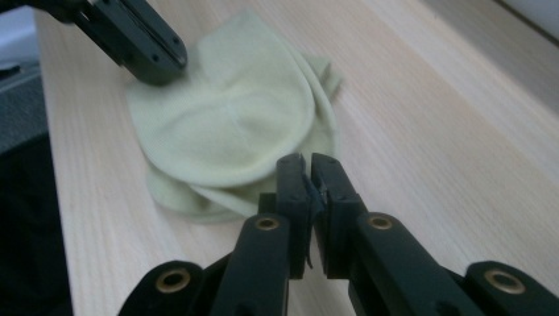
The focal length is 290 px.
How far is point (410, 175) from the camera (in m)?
0.122
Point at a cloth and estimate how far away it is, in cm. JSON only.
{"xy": [243, 115], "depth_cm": 11.1}
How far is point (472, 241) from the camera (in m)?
0.108
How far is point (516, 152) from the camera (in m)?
0.121
